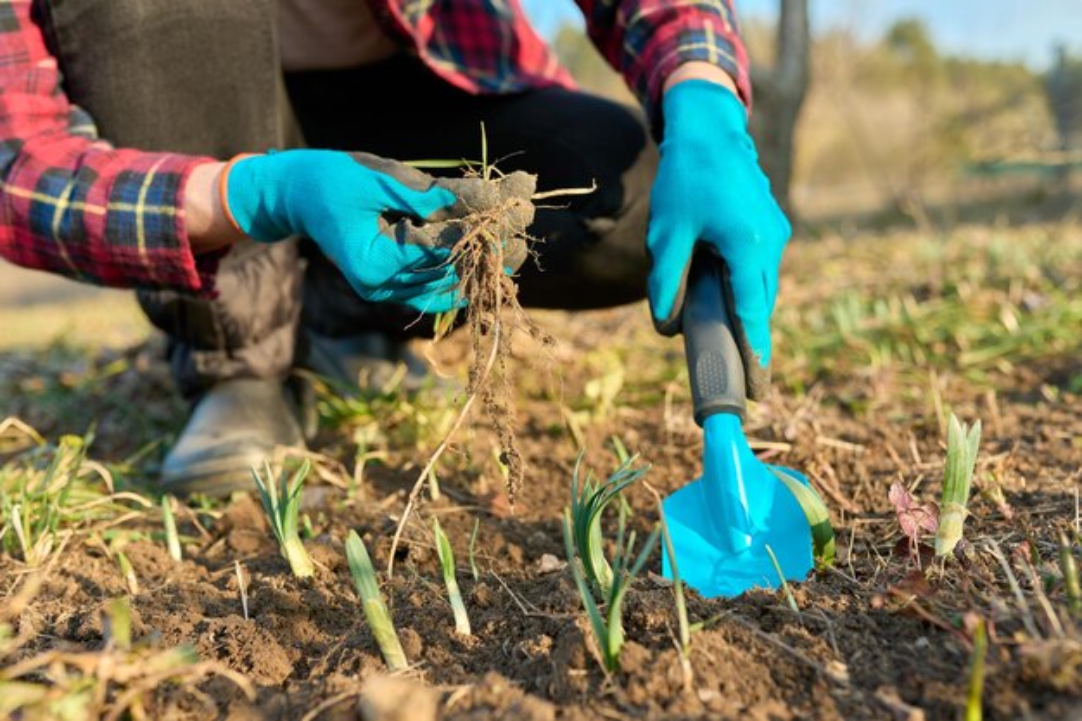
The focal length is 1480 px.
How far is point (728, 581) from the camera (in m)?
0.931
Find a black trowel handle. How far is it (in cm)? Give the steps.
Pixel: (711, 343)
Endpoints: (700, 253), (719, 412)
Size in the image = √((719 - 700)² + (412 - 253)²) = 160 px
Physical size ≈ 10.6 cm
Distance from the camera = focal length × physical size / size in the image = 1480 × 10.6 / 160 = 98.0 cm
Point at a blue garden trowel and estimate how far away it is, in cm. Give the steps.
Pixel: (731, 472)
Endpoints: (697, 258), (759, 587)
Size in the image = √((759 - 697)² + (587 - 258)²) = 335 px
Physical size ≈ 21.9 cm
Distance from the camera = focal length × physical size / size in the image = 1480 × 21.9 / 335 = 96.8 cm
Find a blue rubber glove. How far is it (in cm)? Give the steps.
Pixel: (716, 218)
Endpoints: (692, 80), (754, 398)
Size in the image = √((754 - 692)² + (398 - 80)²) = 324 px
Physical size ≈ 21.9 cm
Distance from the camera = focal length × physical size / size in the image = 1480 × 21.9 / 324 = 100.0 cm
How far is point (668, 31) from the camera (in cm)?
110.8
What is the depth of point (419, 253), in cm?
93.9
